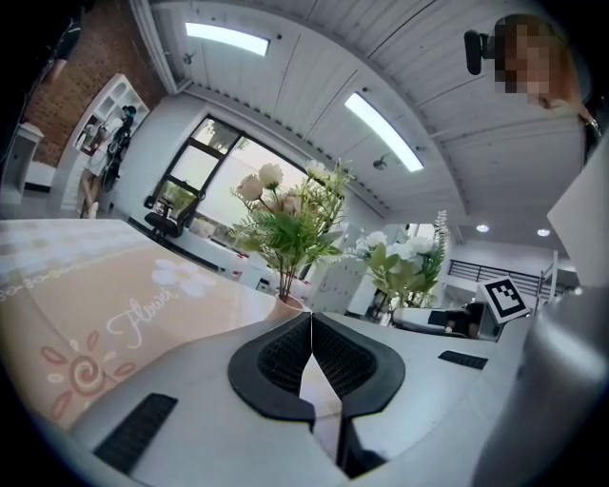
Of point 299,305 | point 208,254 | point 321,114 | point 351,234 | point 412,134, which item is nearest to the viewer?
point 299,305

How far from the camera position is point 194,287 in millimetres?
289

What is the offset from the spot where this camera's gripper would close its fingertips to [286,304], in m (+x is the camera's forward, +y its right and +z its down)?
(0.068, -0.035, 0.027)

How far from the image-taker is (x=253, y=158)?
2.53 m

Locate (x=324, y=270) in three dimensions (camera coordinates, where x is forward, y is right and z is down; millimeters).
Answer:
(2583, 301, 500)

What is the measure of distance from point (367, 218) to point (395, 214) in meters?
0.73

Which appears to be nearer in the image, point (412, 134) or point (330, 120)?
point (412, 134)

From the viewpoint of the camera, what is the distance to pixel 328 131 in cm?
200.3

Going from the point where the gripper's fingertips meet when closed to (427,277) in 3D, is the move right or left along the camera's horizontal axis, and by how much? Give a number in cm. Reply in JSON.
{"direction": "right", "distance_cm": 18.4}

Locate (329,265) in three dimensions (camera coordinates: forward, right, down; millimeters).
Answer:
(2513, 394, 401)

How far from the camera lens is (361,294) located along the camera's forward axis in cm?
283.3

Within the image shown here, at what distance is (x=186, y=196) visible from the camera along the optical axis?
2141 millimetres

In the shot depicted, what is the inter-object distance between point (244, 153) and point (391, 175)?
284.0 cm

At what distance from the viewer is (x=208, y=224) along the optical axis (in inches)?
90.22

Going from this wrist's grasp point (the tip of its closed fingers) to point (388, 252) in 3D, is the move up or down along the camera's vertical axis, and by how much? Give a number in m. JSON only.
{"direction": "up", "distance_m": 0.038}

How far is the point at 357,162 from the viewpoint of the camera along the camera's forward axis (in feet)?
7.81

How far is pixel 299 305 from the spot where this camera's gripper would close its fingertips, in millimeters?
92

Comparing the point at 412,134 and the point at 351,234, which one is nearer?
the point at 412,134

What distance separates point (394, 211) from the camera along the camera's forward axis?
3201mm

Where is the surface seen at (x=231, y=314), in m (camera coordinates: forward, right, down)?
(0.283, -0.171, 0.161)

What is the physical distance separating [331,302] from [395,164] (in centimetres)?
269.2

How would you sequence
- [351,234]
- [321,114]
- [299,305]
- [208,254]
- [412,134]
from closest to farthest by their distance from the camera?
1. [299,305]
2. [412,134]
3. [321,114]
4. [208,254]
5. [351,234]

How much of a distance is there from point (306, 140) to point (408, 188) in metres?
2.14

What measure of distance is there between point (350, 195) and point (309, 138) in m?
1.47

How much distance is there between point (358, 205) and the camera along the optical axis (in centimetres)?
313.4

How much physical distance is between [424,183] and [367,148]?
1114mm
